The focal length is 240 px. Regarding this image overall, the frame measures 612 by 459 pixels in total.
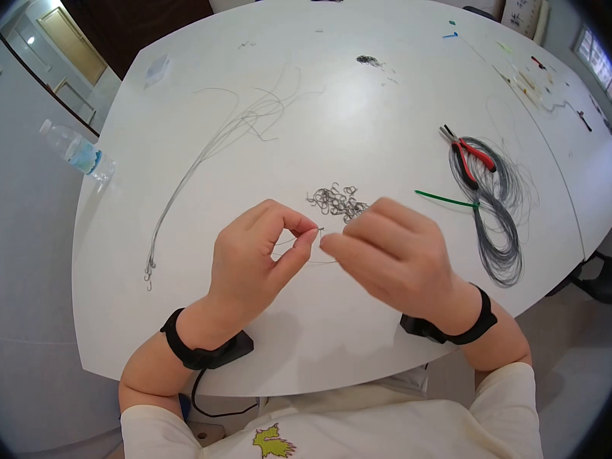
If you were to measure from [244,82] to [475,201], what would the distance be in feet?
1.542

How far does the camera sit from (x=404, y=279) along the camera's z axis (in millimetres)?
136

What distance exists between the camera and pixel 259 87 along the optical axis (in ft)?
1.269

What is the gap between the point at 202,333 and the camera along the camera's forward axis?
0.191 metres

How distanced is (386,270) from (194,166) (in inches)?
13.40

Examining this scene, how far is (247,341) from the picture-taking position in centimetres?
25.9

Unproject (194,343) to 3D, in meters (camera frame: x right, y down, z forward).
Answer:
(-0.107, 0.111, 0.190)

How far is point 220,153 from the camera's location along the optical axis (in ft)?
1.144

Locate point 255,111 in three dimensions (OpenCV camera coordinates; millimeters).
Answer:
(-85, -207, 368)

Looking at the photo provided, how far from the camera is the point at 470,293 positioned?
0.172 meters

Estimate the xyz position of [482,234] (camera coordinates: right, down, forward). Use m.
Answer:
(0.270, 0.007, 0.283)

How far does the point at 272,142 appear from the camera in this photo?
1.132ft

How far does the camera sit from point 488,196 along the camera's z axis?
29.6cm

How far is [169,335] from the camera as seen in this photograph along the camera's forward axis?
0.640 feet
